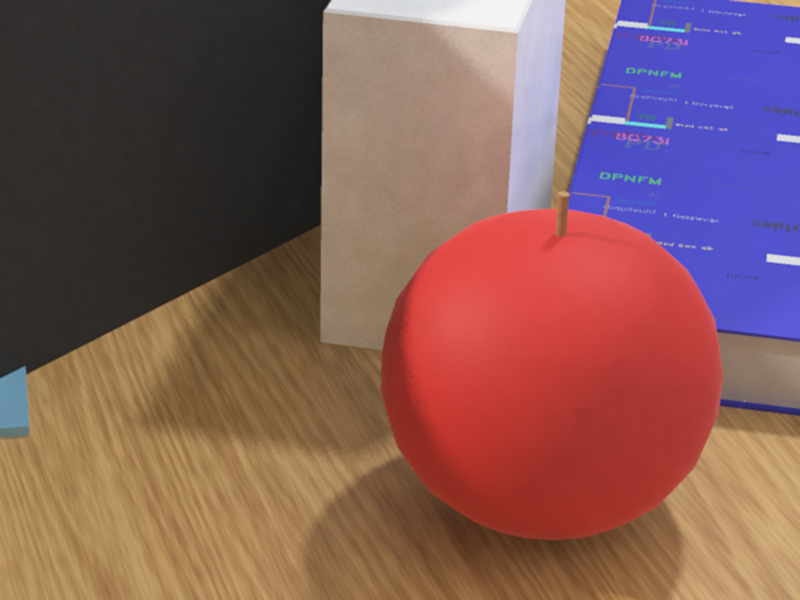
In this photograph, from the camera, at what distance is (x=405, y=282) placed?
55.3cm

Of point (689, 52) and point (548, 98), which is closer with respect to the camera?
point (548, 98)

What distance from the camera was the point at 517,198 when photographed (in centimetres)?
55.4

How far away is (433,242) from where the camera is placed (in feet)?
1.789

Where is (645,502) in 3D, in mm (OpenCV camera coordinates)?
(55, 46, 470)

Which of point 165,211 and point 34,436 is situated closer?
point 34,436

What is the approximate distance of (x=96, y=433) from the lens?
1.731 feet

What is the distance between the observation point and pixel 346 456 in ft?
1.712

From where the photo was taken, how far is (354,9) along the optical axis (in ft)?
1.705

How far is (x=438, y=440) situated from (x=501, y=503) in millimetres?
20

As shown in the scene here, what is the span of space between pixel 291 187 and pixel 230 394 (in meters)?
0.088

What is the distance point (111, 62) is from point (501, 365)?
0.147 m

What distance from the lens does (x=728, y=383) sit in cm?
54.5

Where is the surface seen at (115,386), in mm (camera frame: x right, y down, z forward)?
(-74, 23, 547)

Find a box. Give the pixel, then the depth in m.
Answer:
(426, 139), 0.531 m

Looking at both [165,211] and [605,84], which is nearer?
[165,211]

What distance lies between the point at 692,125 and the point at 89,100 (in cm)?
20.1

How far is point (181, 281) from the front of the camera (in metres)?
0.587
